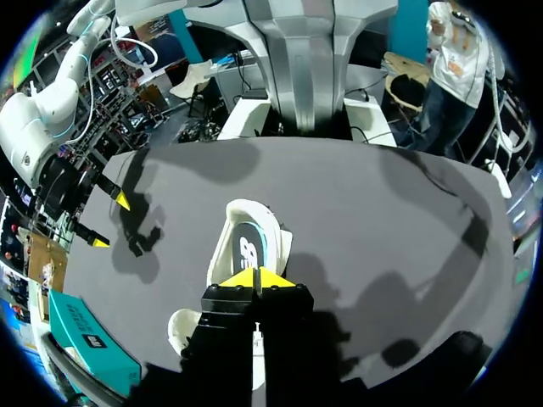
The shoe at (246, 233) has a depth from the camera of 21.8 centimeters.
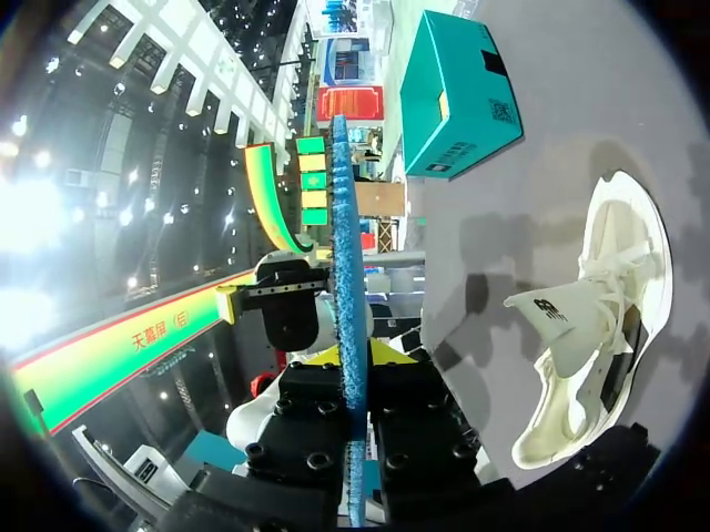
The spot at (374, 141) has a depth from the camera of 663.1 centimeters.
